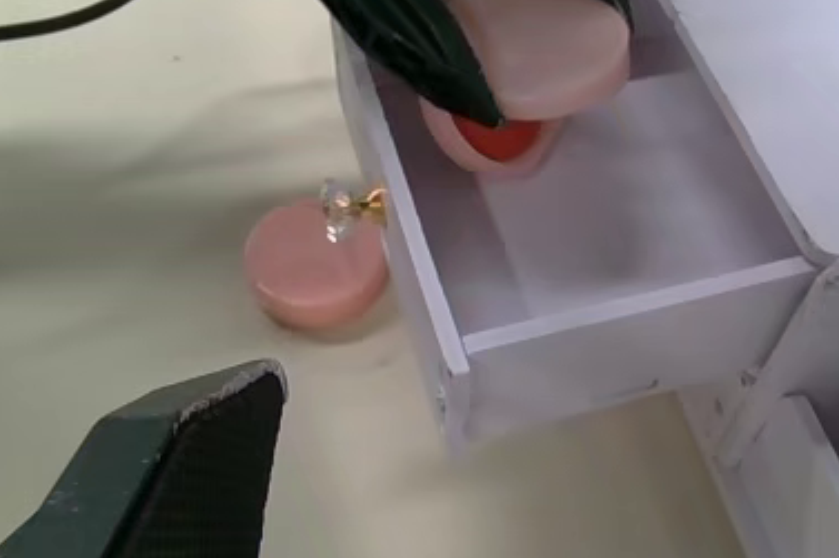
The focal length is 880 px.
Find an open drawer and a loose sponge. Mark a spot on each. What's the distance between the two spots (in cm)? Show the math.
Open drawer: at (573, 256), depth ≈ 26.0 cm
Loose sponge: at (317, 265), depth ≈ 33.5 cm
Difference across the image ≈ 9.3 cm
Depth difference = 33.5 - 26.0 = 7.5 cm
Total distance = √(difference across the image² + depth difference²) = √(9.3² + 7.5²) = 11.9 cm
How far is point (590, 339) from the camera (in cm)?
20.3
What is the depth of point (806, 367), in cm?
24.2
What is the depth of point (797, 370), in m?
0.243
